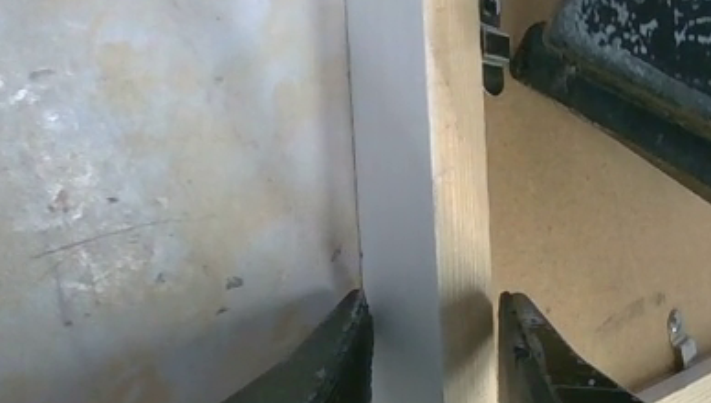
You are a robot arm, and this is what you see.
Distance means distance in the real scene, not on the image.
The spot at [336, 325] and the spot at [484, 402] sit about 4.3 cm from each other.
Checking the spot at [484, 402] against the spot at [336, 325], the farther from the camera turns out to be the spot at [484, 402].
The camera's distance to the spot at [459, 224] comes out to 14.4 cm.
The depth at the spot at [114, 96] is 12.4 cm.
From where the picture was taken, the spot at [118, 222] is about 12.4 cm away.
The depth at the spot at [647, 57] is 12.6 cm.
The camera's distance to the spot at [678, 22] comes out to 12.5 cm.
